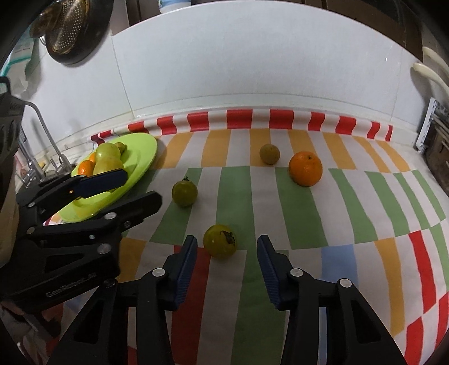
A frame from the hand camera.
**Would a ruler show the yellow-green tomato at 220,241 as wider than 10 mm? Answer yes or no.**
yes

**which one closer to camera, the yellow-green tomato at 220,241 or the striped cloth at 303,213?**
Going with the yellow-green tomato.

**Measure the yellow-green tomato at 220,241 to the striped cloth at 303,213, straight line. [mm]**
Just about 93 mm.

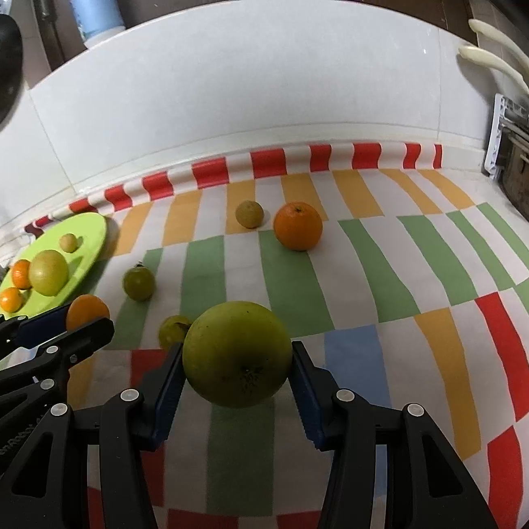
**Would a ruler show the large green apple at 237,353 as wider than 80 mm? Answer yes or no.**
no

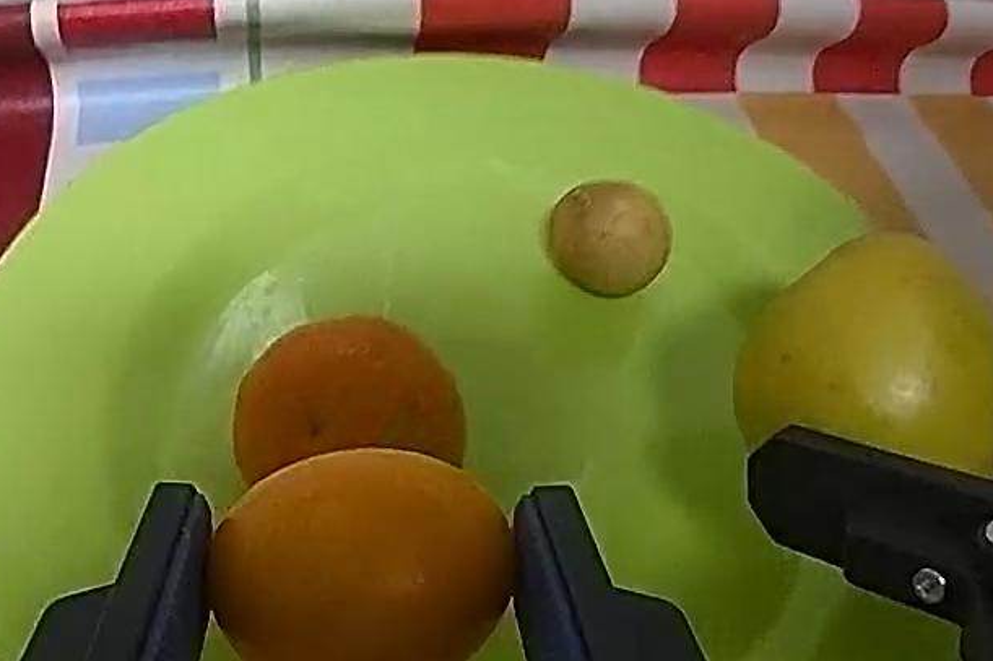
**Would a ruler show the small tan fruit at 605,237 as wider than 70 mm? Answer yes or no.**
no

